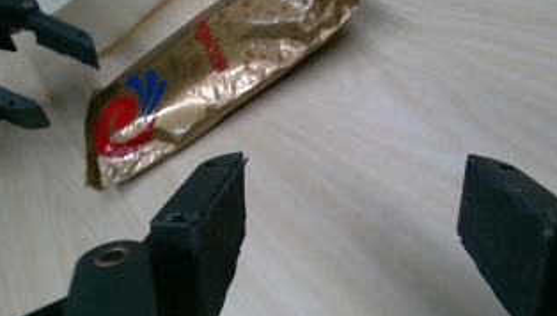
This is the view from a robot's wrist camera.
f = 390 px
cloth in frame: No.
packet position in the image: column 224, row 52
